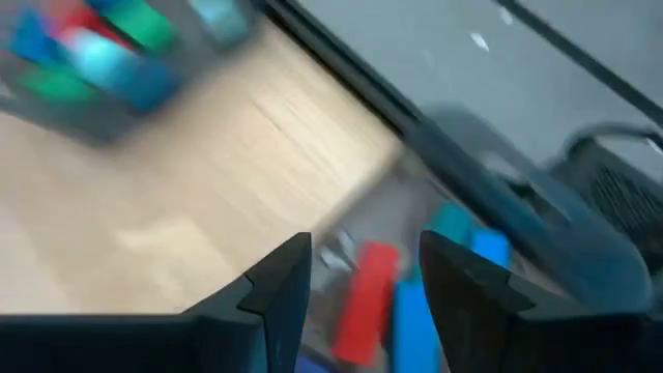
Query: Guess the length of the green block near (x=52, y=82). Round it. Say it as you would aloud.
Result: five centimetres
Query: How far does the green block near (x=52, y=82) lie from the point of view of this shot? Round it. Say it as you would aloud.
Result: twenty-four centimetres
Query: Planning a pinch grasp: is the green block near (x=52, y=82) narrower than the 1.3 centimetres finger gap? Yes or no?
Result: no
